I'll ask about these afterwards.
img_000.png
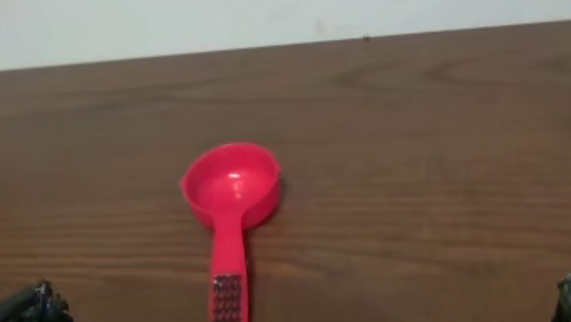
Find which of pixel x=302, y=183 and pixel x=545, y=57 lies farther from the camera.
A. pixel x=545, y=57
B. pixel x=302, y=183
A
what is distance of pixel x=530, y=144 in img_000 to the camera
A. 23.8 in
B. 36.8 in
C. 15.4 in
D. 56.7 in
C
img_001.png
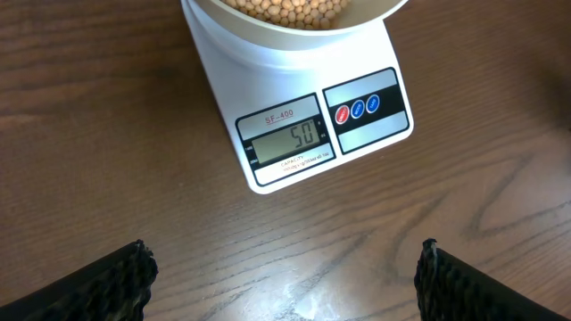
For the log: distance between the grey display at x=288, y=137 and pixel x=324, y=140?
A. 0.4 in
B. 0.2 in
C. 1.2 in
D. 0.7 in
C
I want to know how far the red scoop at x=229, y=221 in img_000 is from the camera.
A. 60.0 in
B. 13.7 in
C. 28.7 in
B
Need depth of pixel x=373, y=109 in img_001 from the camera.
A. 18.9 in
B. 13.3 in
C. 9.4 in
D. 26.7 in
C
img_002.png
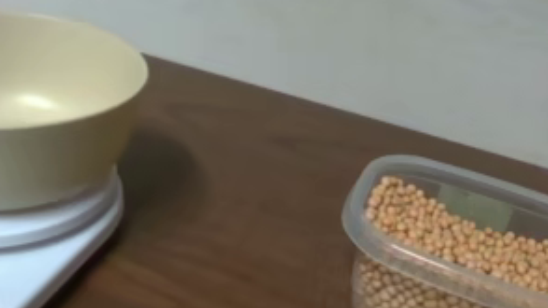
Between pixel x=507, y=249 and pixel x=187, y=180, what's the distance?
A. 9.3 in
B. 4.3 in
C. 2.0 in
A
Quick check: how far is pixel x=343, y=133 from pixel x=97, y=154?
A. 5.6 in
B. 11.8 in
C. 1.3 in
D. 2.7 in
B
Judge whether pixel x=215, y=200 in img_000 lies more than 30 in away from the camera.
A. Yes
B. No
B
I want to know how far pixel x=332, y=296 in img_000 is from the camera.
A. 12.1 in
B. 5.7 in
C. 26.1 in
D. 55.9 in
A
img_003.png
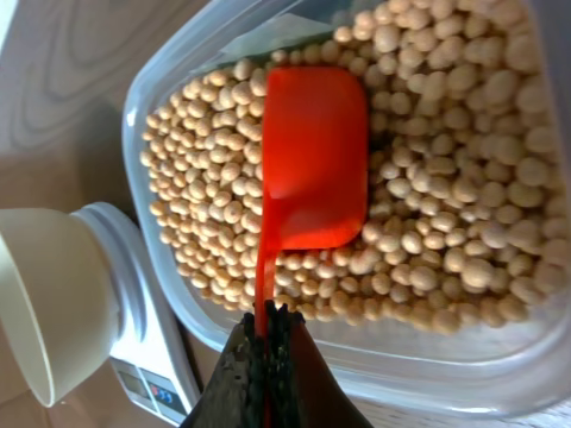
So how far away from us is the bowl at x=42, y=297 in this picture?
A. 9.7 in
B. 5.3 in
A
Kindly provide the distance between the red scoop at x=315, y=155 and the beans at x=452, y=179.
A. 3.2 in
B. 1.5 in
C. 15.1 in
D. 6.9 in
B
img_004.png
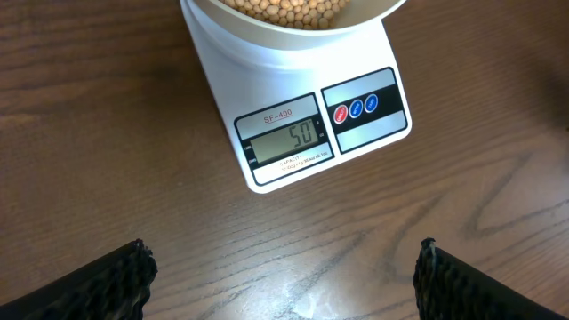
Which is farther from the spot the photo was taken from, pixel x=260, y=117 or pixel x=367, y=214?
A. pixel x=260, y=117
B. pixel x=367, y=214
B
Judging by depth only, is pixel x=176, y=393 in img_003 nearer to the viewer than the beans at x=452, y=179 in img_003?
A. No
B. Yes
A
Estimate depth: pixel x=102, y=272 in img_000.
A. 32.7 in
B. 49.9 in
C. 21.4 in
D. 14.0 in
D
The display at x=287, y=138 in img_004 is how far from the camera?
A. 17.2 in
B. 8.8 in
B
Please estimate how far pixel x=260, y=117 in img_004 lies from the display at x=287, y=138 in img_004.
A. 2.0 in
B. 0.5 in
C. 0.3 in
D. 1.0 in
D
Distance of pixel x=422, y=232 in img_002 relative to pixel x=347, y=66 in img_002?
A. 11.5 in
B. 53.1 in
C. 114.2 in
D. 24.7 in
A
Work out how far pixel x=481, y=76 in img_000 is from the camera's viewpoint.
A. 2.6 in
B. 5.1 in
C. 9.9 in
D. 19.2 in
D
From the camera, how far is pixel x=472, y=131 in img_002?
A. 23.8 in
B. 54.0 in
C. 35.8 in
A
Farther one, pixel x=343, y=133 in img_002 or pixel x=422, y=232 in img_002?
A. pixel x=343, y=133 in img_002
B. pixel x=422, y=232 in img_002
A
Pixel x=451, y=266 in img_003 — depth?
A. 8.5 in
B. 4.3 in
B
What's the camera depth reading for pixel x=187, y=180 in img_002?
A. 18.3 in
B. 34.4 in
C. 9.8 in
A
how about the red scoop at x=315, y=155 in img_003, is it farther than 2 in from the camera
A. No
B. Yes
B
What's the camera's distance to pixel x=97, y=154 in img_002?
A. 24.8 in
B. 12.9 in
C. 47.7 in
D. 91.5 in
B
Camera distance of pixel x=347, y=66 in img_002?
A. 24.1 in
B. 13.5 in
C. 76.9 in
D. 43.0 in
A
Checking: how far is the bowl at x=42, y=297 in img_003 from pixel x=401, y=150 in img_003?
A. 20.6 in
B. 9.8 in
B
